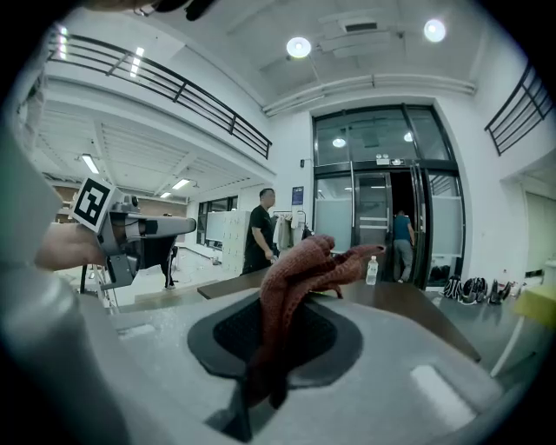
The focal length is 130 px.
Of the spot at (170, 167) and the spot at (397, 242), which lies nearer to the camera?

The spot at (397, 242) is closer to the camera.

checking depth order, the spot at (340, 135) or the spot at (205, 291) nearer the camera?

Pretty sure it's the spot at (205, 291).

Can you measure the spot at (221, 113) to the spot at (362, 169)?

Roughly 3.25 meters in a straight line.

From this vantage point, how far off is the spot at (238, 219)?

Depth: 3.41 meters.

Please tell me the depth of the spot at (221, 113) as seen from the camera.

The spot at (221, 113) sits about 2.17 meters away.

what depth is the spot at (362, 169) at

2.42 meters.

